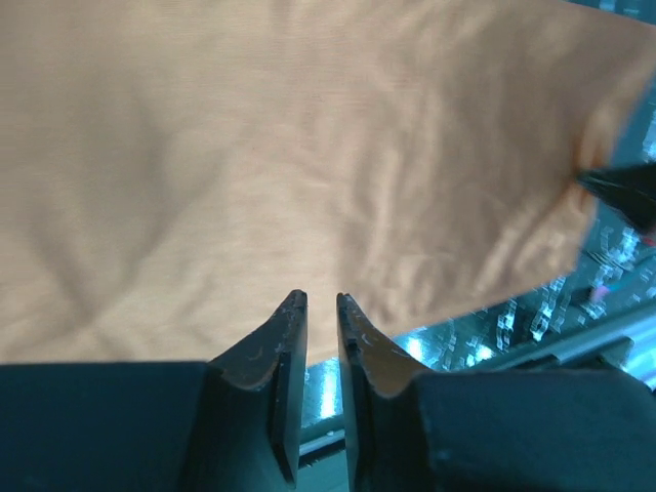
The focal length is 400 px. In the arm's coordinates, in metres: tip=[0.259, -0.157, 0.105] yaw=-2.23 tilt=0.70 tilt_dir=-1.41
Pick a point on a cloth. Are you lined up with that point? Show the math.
Cloth: at (212, 158)
Spot straight below the gripper: (242, 228)
Gap right in the picture ≈ -0.013 m
Gap up in the picture ≈ 0.040 m
Picture right, in the arm's axes = (cos(yaw), sin(yaw)) = (cos(-2.23), sin(-2.23)) = (-0.612, -0.790)
Picture up, in the arm's axes = (-sin(yaw), cos(yaw)) = (0.790, -0.612)
Move = gap right × picture right + gap up × picture up = -0.013 × (-0.612, -0.790) + 0.040 × (0.790, -0.612) = (0.040, -0.014) m
Goal = tip + move = (0.259, -0.157) + (0.040, -0.014) = (0.299, -0.171) m
Distance to move = √(0.040² + (-0.014)²) = 0.042 m
Lined up (within 0.02 m)? 0.042 ≥ 0.02, so no
